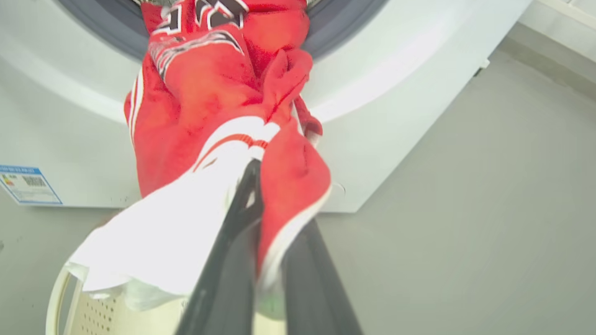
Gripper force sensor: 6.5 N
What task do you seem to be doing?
I seem to be moving laundry between a washing machine and a basket.
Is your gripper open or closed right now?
It is closed on some fabric.
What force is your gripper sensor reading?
The gripper force sensor reads 6.5 N.
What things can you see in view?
Red and white clothing, a white machine, a pale basket, a sticker, a grey floor
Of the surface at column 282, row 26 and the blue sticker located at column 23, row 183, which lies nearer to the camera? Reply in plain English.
the surface at column 282, row 26
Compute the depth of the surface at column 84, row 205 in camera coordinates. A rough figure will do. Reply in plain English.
About 50 cm.
